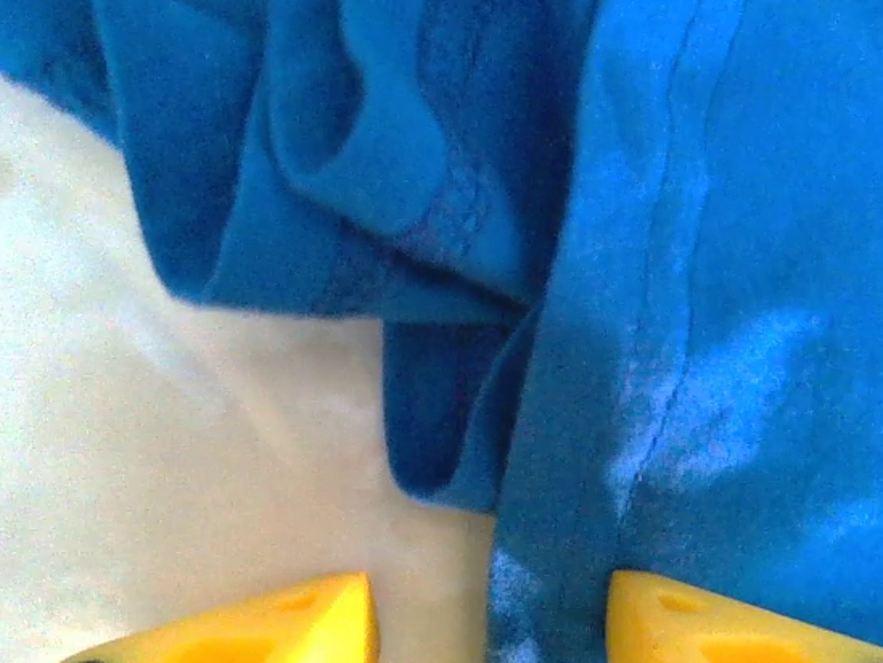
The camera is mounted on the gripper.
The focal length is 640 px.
**Question:** What horizontal-and-vertical displacement aligns the gripper with the blue cloth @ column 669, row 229, in centimetres? Just the number. Positive means right and up.
**Answer:** 2.2, 5.3

**Question:** How much more forward travel do the fingers need to be level with the blue cloth, in centimetres? Just the number.
**Answer:** 0.9

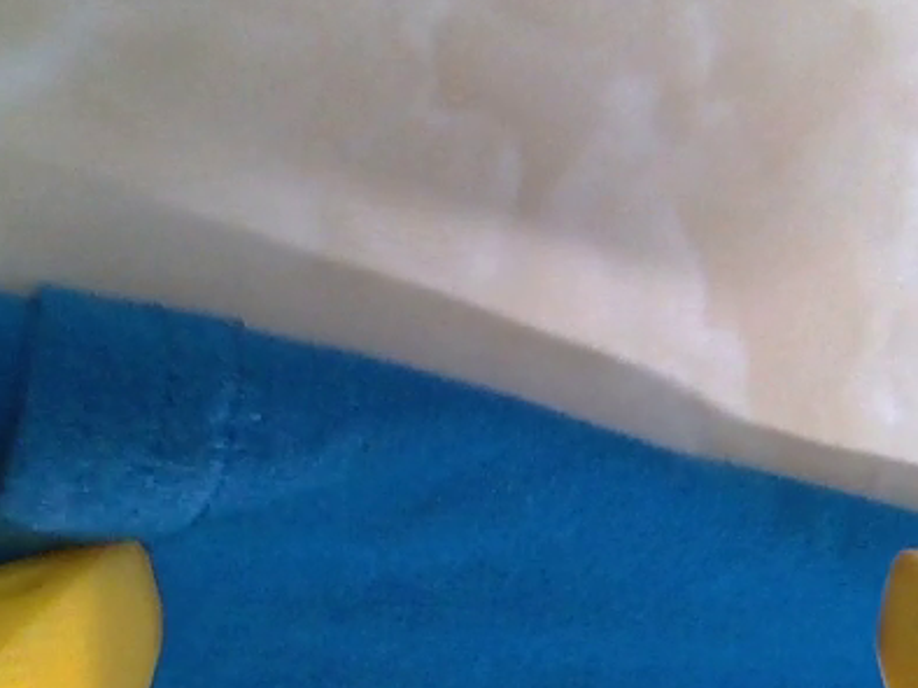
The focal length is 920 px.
**Question:** What horizontal-and-vertical displacement aligns the gripper with the blue cloth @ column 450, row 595, in centimetres? Just the number. Positive means right and up.
**Answer:** -0.9, -1.8

**Question:** How much more forward travel do the fingers need to be level with the blue cloth, in centimetres? Just the number.
**Answer:** 1.7

